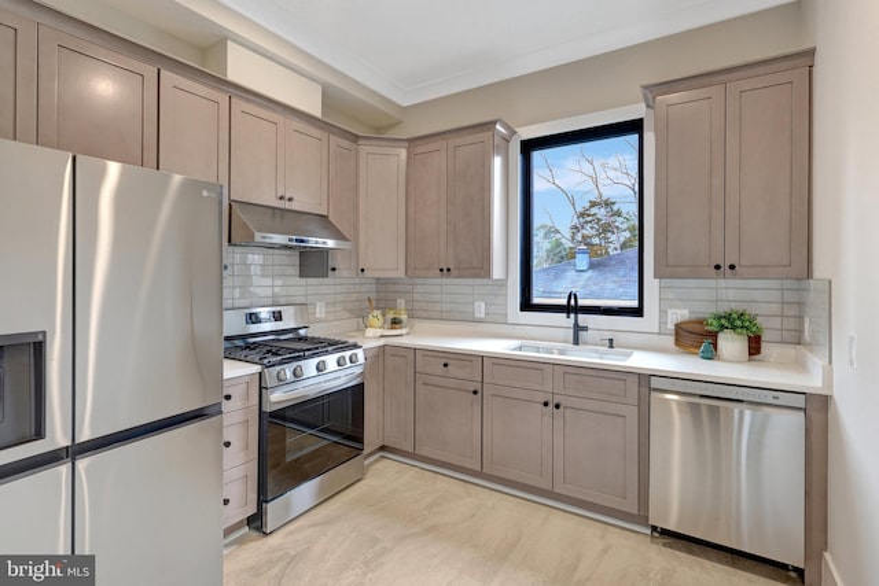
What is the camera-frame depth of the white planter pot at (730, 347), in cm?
242.4
